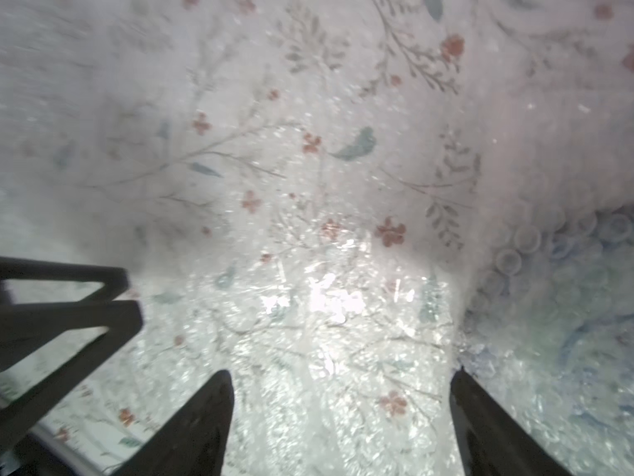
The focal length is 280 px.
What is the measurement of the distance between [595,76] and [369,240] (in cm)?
12.7

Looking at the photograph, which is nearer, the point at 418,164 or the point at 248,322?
the point at 418,164

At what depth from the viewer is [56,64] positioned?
0.245m

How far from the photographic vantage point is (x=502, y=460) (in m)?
0.062

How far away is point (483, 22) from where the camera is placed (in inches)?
5.03

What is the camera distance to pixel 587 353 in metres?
0.125

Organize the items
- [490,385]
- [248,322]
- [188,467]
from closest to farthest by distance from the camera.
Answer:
[188,467], [490,385], [248,322]

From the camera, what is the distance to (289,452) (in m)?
0.201

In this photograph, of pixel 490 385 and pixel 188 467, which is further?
pixel 490 385

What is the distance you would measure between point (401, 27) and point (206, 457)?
0.624 ft

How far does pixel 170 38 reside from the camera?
0.200 m

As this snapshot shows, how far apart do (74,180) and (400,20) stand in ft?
0.912

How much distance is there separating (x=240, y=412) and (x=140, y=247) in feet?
0.459

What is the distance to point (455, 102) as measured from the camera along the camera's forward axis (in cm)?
13.6

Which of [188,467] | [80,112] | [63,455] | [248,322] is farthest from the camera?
[63,455]

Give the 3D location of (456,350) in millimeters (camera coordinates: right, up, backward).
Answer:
(78, -58, -149)

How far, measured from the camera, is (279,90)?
17.3 centimetres

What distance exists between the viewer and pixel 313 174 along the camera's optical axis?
17.1cm

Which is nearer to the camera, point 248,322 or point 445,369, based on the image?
point 445,369

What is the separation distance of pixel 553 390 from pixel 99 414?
35.2 centimetres

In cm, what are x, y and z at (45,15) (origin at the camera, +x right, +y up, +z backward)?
(-22.0, 17.0, -24.4)

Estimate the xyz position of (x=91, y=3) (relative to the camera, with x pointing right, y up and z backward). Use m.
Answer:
(-0.170, 0.166, -0.224)

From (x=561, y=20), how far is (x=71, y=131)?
1.115 ft
